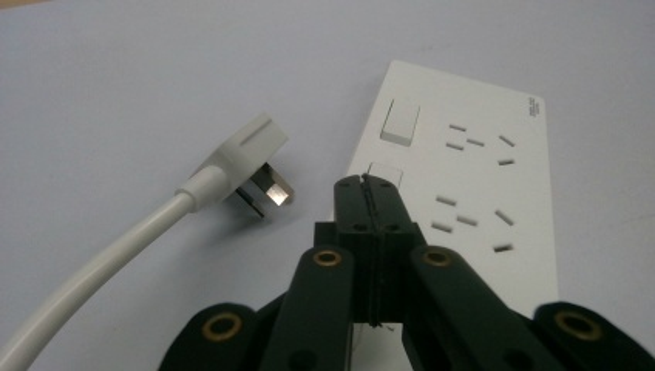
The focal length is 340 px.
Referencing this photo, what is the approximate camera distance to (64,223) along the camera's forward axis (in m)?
0.145

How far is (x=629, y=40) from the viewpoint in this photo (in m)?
0.263

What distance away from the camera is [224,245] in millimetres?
144

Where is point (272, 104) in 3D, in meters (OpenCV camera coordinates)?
(-0.032, -0.048, 0.197)

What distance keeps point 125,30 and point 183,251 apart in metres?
0.180

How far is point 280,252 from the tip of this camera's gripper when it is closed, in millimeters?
48

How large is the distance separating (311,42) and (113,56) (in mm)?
129

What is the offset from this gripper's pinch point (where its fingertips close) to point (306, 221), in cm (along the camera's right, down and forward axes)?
(-1.9, 0.9, 4.0)

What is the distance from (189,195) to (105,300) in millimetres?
57

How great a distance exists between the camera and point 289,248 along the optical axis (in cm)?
14.6

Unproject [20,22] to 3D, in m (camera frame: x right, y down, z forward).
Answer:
(-0.209, -0.111, 0.227)

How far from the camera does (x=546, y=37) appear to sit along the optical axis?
0.260 metres

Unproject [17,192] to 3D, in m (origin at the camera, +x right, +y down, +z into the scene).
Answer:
(-0.142, 0.003, 0.153)

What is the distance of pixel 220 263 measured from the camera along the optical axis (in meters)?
0.140

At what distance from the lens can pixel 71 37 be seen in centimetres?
22.1

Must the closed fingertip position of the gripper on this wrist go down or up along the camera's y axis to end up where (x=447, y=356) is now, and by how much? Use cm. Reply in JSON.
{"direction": "down", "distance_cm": 2.1}

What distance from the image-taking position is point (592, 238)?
0.516 feet

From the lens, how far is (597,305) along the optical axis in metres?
0.139

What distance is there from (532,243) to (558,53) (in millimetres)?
195

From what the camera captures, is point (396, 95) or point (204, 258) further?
point (396, 95)

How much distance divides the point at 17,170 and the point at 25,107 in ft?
0.154

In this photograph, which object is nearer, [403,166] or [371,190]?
[371,190]

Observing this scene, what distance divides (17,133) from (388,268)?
0.204 metres

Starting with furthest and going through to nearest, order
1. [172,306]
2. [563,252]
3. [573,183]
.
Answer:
1. [573,183]
2. [563,252]
3. [172,306]

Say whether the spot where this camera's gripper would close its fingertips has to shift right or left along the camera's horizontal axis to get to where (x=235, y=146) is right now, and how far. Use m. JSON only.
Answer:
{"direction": "left", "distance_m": 0.044}

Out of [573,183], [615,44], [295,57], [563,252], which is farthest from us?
[615,44]

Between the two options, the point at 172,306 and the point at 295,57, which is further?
the point at 295,57
